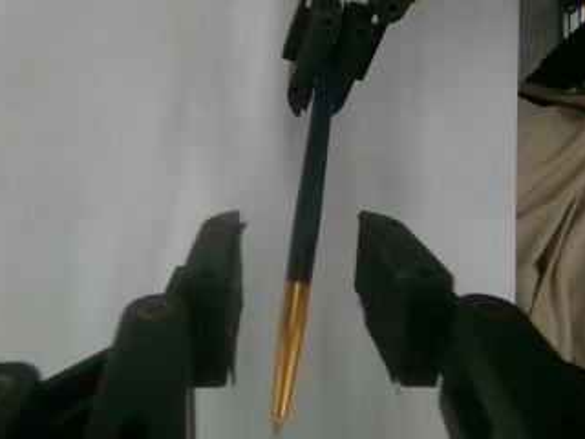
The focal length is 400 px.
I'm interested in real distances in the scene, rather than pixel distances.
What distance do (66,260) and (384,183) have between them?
16.4 centimetres

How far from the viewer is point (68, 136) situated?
177 millimetres

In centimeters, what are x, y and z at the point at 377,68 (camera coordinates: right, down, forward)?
(4.8, -8.7, 23.3)

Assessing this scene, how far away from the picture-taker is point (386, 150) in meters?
0.23

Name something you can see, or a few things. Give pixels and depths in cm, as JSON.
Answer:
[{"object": "dark pen", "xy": [311, 196], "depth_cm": 12.5}]

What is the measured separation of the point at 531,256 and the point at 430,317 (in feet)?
1.11

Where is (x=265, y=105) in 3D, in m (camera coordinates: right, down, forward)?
(-0.014, -0.060, 0.209)

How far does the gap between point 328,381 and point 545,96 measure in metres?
0.36

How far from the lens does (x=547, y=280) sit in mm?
367

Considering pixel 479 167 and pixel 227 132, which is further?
pixel 479 167

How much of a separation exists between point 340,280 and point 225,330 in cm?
13.3

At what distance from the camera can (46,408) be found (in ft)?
0.19

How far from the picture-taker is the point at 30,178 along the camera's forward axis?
170 mm

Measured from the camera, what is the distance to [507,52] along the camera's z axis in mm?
263

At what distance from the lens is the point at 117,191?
180mm

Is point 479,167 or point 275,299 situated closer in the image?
point 275,299

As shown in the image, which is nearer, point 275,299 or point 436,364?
point 436,364

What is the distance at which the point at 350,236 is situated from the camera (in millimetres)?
210
